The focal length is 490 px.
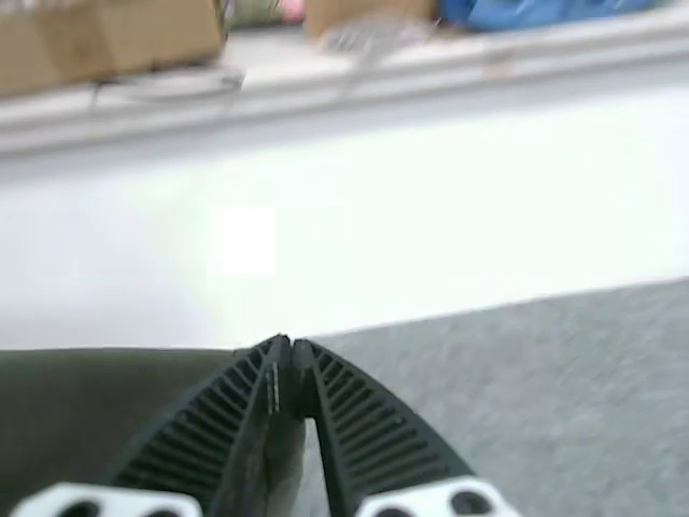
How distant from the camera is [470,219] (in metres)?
0.460

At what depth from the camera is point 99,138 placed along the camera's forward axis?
37.9 centimetres

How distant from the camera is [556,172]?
440 millimetres

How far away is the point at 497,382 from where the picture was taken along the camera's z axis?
428 mm

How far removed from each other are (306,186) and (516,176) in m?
0.188

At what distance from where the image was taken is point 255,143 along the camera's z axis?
40.2cm

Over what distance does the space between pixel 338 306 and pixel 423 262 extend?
3.84 inches

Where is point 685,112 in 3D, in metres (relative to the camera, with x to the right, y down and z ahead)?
(0.298, -0.120, 0.418)

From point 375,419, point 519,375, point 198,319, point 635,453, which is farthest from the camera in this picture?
point 198,319

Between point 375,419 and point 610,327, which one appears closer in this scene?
point 375,419

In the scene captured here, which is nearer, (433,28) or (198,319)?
(433,28)

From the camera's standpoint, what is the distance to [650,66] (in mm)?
389

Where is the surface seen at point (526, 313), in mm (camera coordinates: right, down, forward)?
(193, 63, 498)

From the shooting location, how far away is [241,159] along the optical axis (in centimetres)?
40.9

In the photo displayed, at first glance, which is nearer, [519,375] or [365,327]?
[519,375]

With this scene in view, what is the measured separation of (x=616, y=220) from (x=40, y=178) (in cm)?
51.8

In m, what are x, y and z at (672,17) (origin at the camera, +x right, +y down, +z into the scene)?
(0.249, -0.174, 0.359)

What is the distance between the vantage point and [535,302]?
512 millimetres

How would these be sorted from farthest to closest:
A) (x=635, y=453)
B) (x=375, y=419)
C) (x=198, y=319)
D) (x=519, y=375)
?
(x=198, y=319)
(x=519, y=375)
(x=635, y=453)
(x=375, y=419)

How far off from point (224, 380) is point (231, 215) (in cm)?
34.4

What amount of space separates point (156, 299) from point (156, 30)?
9.85 inches

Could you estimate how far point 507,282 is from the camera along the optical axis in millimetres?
501

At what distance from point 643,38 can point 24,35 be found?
43.1 cm
